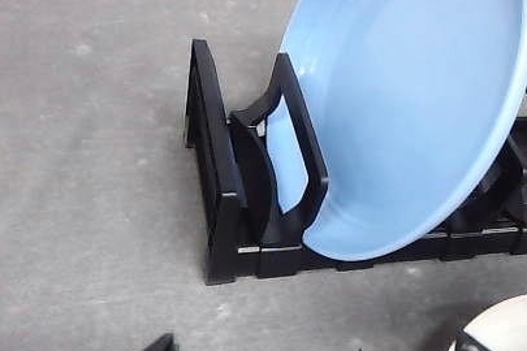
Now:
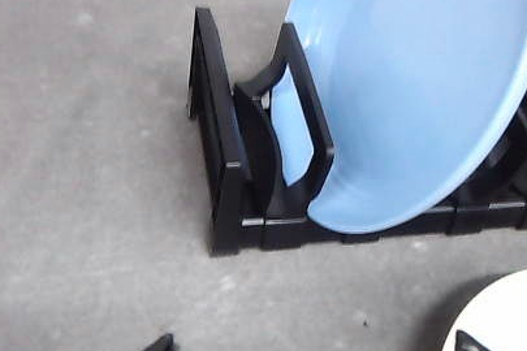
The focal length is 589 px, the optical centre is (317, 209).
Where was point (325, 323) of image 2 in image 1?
[321, 350]
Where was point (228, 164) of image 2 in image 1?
[224, 194]
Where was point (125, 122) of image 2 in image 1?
[123, 151]
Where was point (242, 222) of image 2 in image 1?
[238, 250]
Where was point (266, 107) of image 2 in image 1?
[261, 135]
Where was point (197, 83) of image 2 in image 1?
[193, 113]
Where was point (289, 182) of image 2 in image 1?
[284, 210]
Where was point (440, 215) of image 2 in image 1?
[434, 241]
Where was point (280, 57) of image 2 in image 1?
[275, 87]
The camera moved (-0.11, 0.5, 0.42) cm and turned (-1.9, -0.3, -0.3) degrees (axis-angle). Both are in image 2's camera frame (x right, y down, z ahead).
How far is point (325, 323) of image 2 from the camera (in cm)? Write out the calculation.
Match in image 1: (321, 350)
Lens distortion: small
With the camera's turn undone = (321, 350) rotated by (1.9, 0.3, 0.3) degrees = (323, 330)
Shift in y = 330 - 323 = 7 px, too small to triangulate
Estimated depth ≈ 32.7 cm
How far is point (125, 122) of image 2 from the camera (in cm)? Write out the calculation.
Match in image 1: (123, 151)
Lens distortion: small
With the camera's turn undone = (123, 151) rotated by (1.9, 0.3, 0.3) degrees = (126, 130)
Shift in y = 130 - 122 = 8 px, too small to triangulate
Estimated depth ≈ 37.9 cm
